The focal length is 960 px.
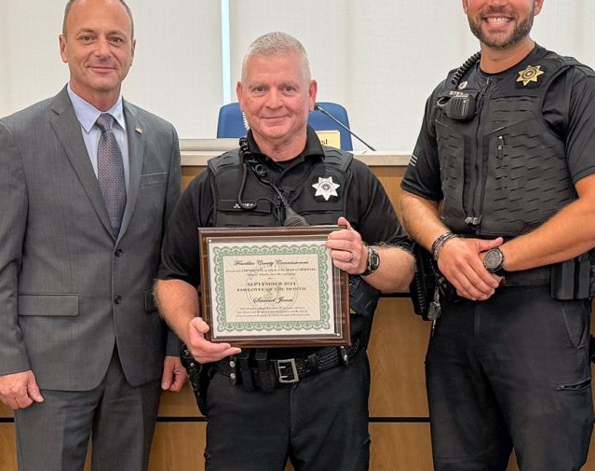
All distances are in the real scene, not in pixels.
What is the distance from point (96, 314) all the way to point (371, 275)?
29.0 inches

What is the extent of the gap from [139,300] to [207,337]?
284 millimetres

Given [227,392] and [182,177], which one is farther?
[182,177]

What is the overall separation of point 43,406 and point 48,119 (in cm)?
75

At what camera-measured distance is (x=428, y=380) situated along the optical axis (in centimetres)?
255

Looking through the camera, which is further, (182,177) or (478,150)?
(182,177)

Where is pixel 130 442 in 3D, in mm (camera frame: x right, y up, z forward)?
(-450, -567, 2660)

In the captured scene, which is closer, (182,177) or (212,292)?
(212,292)

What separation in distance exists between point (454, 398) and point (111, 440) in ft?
3.09

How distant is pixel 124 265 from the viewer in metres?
2.59

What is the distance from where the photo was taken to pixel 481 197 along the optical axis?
2411 mm

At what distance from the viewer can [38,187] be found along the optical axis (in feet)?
8.42

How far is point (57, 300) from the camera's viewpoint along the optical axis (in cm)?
255

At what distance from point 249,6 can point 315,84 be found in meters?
4.16

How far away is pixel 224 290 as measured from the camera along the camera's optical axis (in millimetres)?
2368

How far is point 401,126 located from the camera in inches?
254

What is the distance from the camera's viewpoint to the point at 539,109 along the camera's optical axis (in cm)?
237

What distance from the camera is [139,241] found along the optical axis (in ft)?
8.57

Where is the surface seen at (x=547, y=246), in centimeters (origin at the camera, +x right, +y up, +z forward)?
(60, -3, 225)

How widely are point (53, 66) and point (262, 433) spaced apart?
4.81 m

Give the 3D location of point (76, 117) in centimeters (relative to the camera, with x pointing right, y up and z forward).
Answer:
(-57, 31, 261)
